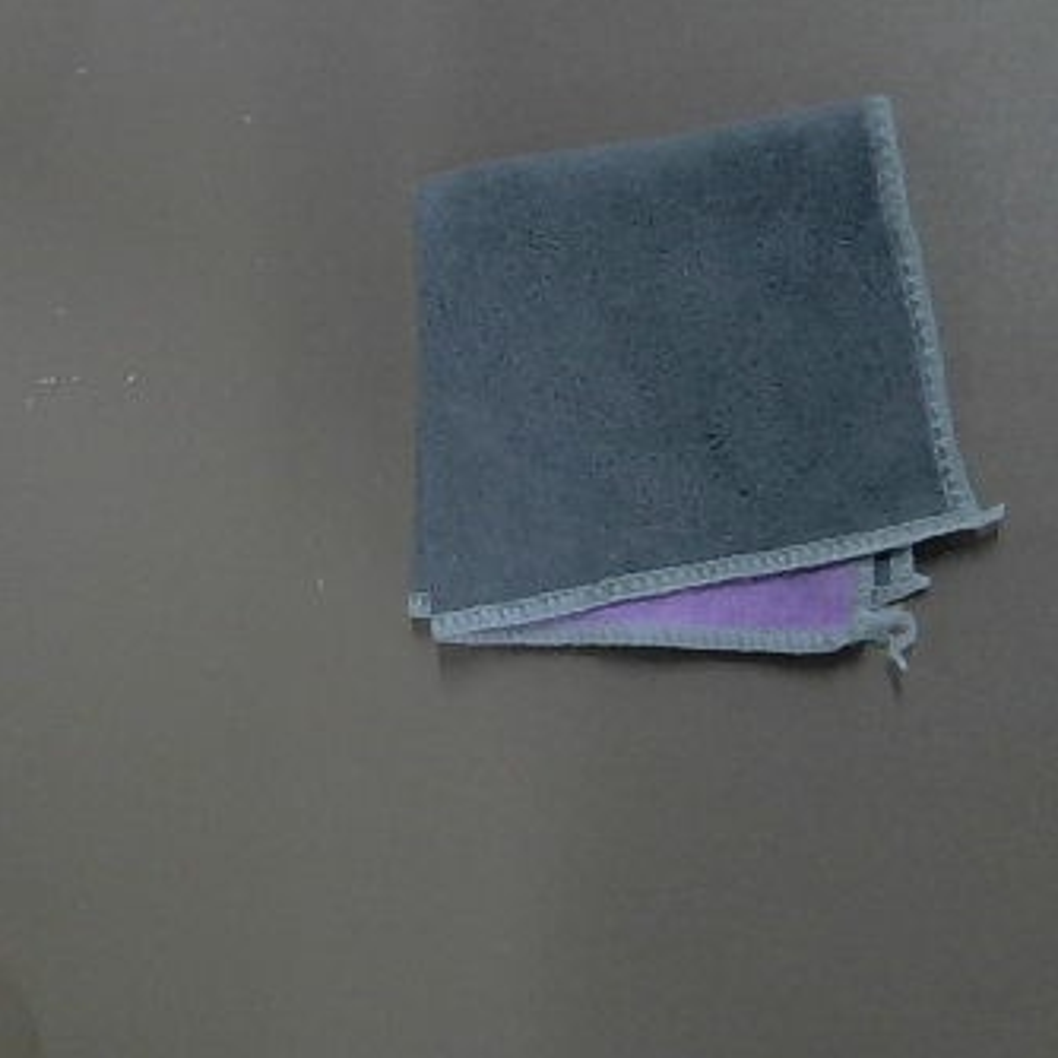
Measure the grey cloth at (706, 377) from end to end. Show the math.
Actual size ≈ 12.6 cm
Edge pixels: (420, 426), (935, 338)
Size in the image = √((935 − 420)² + (426 − 338)²) = 522 px
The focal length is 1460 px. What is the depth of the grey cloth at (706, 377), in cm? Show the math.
Depth = focal length × actual size / size in the image = 1460 × 12.6 / 522 = 35.2 cm
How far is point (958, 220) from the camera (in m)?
0.346
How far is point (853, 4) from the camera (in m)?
0.361
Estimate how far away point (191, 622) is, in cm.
39.7
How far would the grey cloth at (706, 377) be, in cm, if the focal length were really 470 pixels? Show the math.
Depth = focal length × actual size / size in the image = 470 × 12.6 / 522 = 11.3 cm
